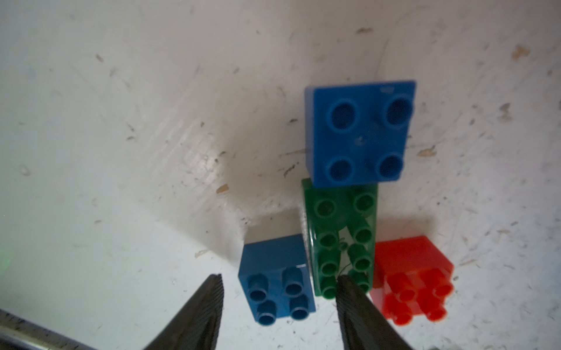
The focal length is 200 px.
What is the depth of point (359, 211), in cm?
8.3
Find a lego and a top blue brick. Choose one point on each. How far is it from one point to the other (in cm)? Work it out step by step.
Lego: pixel (273, 275), depth ≈ 8.6 cm
Top blue brick: pixel (357, 117), depth ≈ 5.8 cm
Offset in the image plane ≈ 6.3 cm
Depth offset = 8.6 − 5.8 = 2.8 cm
Total distance = √(offset in the image plane² + depth offset²) = √(6.3² + 2.8²) = 6.9 cm
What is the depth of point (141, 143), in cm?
8.2
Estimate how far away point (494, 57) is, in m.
0.073
